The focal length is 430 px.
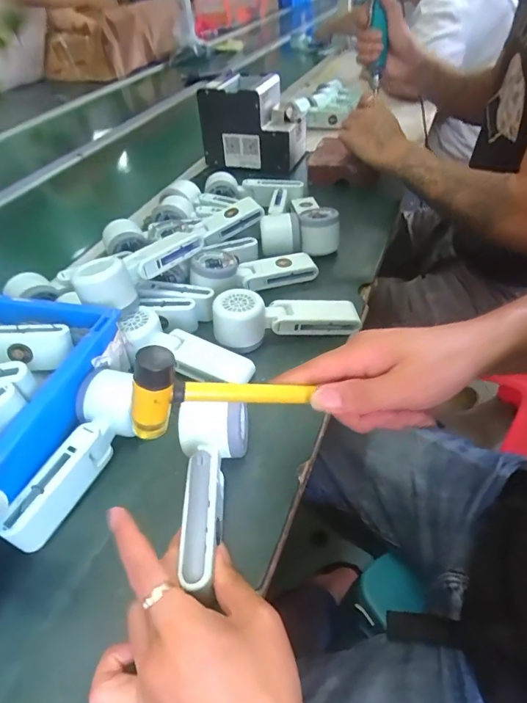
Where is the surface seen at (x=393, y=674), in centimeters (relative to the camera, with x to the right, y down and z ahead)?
(12.7, 31.5, 42.4)

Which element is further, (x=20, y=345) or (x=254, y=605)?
(x=20, y=345)

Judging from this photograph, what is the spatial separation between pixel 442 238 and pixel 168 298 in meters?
0.66

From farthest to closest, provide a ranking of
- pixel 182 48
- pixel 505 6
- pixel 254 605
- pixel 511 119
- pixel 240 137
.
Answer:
1. pixel 182 48
2. pixel 505 6
3. pixel 240 137
4. pixel 511 119
5. pixel 254 605

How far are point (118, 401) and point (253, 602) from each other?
0.22 m

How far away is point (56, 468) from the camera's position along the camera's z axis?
0.36 meters

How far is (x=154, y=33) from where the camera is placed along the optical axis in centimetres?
221.1

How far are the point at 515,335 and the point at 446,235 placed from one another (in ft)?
2.15

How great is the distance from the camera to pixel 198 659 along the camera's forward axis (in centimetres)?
22.9

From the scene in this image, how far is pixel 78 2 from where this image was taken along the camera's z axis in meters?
2.12

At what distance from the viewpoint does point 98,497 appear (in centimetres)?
37.7

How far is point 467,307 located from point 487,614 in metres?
0.55

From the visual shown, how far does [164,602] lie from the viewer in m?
0.24

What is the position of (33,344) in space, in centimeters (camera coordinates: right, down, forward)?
(-21.2, -0.6, 40.0)

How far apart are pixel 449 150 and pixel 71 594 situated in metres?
1.39

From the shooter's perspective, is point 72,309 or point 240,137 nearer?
point 72,309

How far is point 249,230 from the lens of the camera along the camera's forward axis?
646 mm

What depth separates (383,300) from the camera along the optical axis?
80.9 centimetres

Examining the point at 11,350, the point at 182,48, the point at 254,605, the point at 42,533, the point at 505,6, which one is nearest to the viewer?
the point at 254,605

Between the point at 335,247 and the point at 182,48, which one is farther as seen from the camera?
the point at 182,48

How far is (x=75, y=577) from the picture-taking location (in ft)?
1.07

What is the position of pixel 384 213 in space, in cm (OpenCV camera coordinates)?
(20.3, -23.2, 72.7)

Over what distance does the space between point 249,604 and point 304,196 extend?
64.7cm
